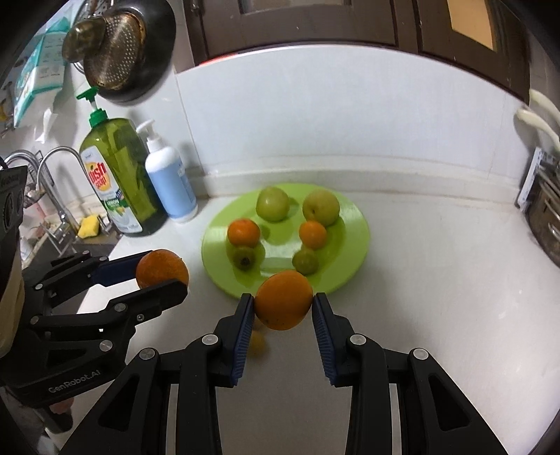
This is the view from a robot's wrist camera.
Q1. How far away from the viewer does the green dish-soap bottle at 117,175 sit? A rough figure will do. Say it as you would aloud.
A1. two hundred fifty-three millimetres

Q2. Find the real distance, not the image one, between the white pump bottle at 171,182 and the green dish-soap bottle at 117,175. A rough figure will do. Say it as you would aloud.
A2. ninety-six millimetres

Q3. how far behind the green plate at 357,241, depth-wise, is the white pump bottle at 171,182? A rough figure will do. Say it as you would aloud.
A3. forty-six millimetres

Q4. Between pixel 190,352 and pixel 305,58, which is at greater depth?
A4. pixel 305,58

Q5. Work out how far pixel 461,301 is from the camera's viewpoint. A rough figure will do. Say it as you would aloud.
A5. one hundred eighty-four millimetres

